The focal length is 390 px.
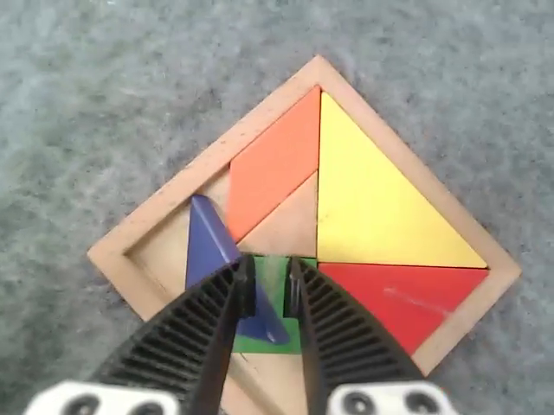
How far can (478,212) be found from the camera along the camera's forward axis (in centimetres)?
16.9

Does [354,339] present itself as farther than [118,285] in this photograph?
No

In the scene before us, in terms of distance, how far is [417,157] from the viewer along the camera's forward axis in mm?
170

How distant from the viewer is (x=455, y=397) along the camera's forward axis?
0.519 feet

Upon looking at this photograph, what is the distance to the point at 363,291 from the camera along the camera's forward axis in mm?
153

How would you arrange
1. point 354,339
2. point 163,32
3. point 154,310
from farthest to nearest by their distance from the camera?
1. point 163,32
2. point 154,310
3. point 354,339

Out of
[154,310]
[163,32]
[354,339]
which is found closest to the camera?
[354,339]

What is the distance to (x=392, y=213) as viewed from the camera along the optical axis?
0.515 ft

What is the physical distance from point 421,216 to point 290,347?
73 millimetres

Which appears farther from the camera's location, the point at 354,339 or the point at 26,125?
the point at 26,125

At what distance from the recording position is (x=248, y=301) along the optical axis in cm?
11.6

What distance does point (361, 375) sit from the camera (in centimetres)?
8.3

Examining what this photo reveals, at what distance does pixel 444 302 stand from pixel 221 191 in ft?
0.322

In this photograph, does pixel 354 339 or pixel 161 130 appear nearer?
pixel 354 339

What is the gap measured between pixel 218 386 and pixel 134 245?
0.251ft

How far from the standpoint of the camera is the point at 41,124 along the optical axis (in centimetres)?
16.5

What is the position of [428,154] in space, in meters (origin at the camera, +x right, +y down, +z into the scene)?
(0.068, -0.021, 0.171)

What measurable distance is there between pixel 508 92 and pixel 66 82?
0.634 feet

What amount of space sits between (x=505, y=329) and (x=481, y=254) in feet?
0.114

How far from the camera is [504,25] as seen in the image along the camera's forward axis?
181 millimetres

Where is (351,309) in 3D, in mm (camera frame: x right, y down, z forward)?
(21, 28, 103)

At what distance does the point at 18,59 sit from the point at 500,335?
23.4 centimetres

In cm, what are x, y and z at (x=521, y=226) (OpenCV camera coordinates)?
(10.7, 1.0, 16.9)
